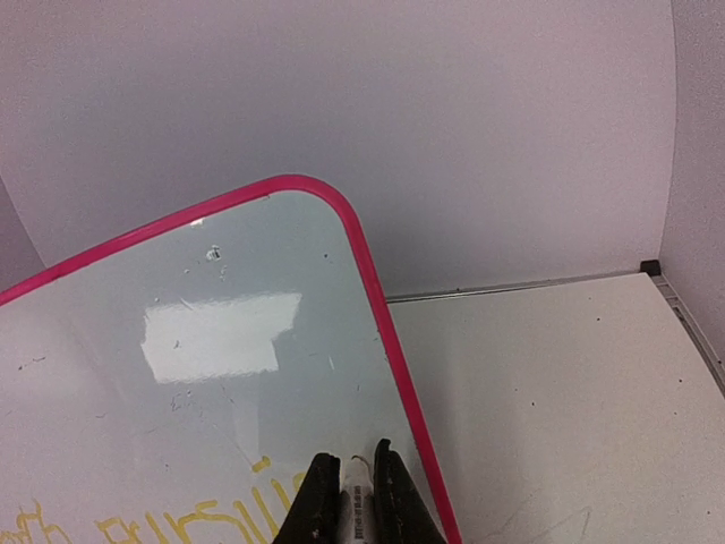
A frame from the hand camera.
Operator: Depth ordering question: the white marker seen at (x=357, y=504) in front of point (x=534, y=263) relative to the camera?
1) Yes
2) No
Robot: 1) Yes
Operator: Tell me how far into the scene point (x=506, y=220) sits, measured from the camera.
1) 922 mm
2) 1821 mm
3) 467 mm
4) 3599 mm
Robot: 3) 467 mm
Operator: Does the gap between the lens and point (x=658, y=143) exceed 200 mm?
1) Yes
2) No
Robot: 1) Yes
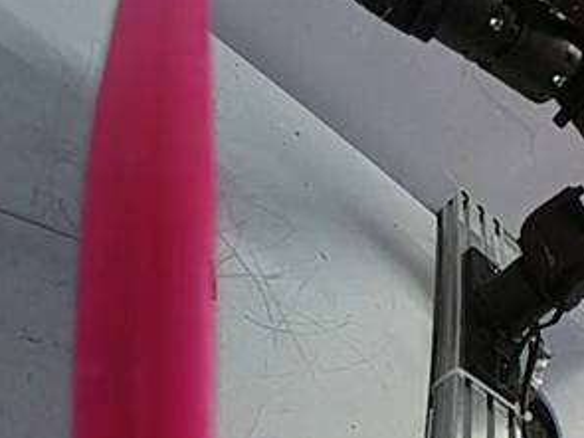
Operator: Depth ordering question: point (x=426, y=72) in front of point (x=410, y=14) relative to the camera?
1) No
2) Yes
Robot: 1) No
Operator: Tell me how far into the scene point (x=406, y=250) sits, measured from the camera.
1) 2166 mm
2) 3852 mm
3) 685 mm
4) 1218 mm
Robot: 3) 685 mm
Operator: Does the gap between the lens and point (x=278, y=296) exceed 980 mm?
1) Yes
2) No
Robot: 2) No
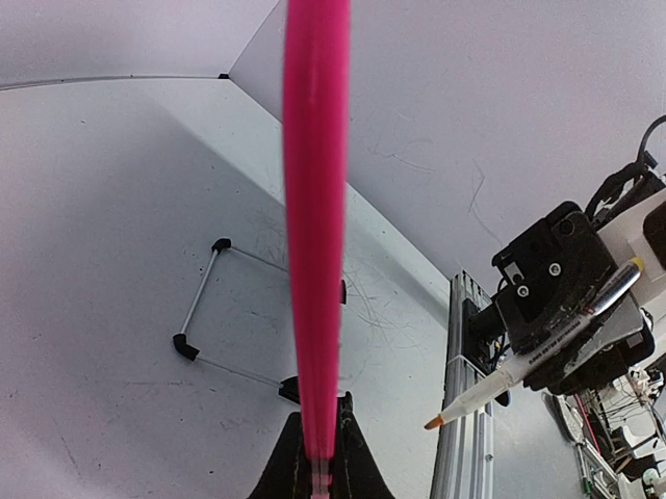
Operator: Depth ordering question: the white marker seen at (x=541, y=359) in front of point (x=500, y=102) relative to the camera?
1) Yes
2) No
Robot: 1) Yes
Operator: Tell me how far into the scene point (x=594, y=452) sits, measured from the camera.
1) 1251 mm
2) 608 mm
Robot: 2) 608 mm
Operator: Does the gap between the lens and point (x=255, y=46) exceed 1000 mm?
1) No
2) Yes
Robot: 1) No
